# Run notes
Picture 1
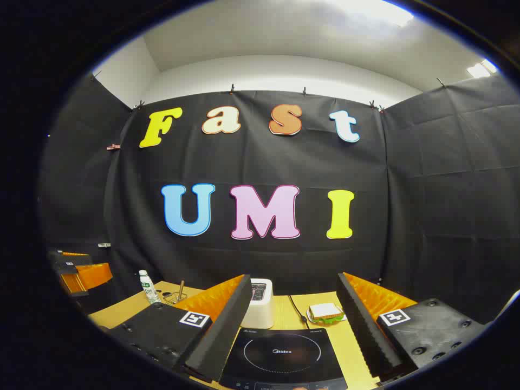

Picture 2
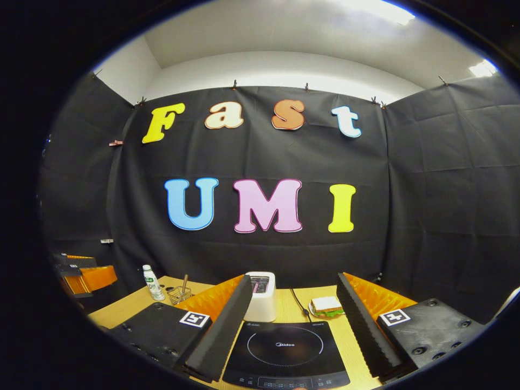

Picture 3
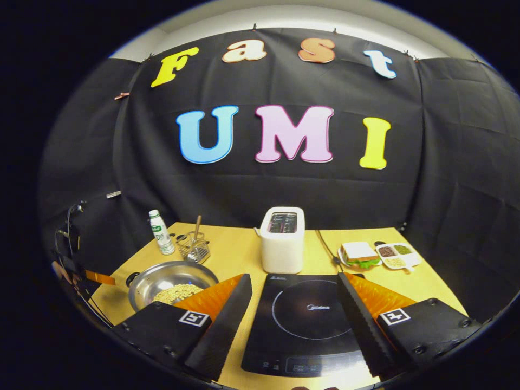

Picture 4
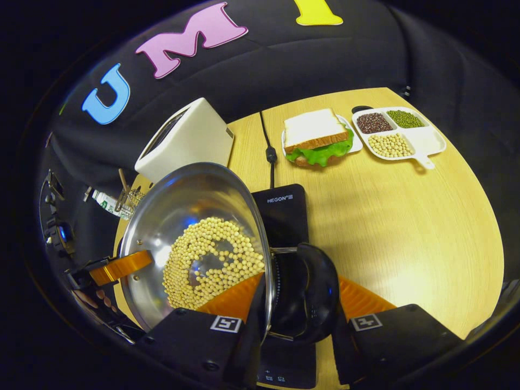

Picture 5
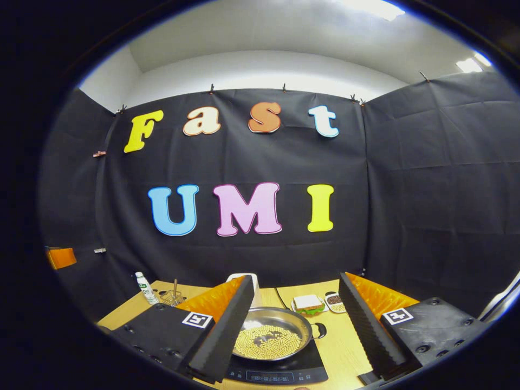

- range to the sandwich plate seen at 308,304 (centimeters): 54.5
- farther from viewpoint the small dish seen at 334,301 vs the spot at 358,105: spot at 358,105
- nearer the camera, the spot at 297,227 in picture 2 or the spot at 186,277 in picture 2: spot at 186,277 in picture 2
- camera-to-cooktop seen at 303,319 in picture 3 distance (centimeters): 26.9
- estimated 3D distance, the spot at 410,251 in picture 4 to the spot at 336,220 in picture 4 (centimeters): 10.5
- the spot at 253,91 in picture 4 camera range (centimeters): 52.3
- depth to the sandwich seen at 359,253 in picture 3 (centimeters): 46.7
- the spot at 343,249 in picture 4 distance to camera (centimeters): 17.7
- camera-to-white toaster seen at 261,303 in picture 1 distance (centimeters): 45.6
